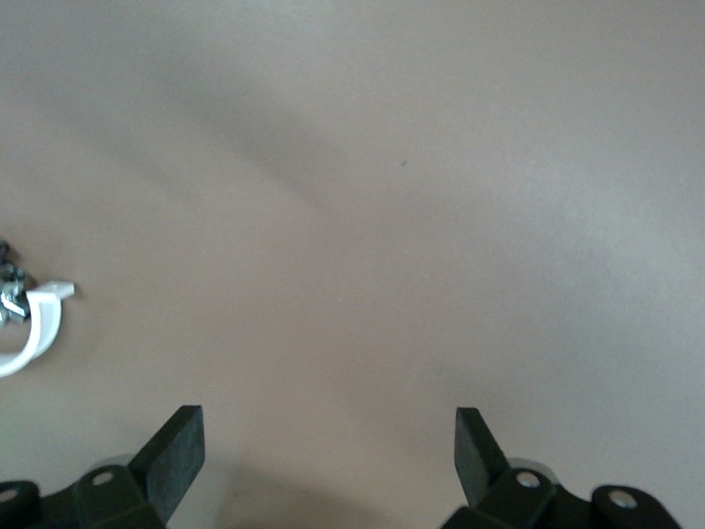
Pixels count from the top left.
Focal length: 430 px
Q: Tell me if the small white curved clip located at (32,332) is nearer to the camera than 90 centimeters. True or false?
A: true
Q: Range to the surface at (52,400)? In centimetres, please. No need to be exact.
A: 43 centimeters
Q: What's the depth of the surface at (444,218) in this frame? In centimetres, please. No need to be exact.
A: 33 centimeters
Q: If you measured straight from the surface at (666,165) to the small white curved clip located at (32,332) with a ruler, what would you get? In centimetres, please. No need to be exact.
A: 52 centimeters
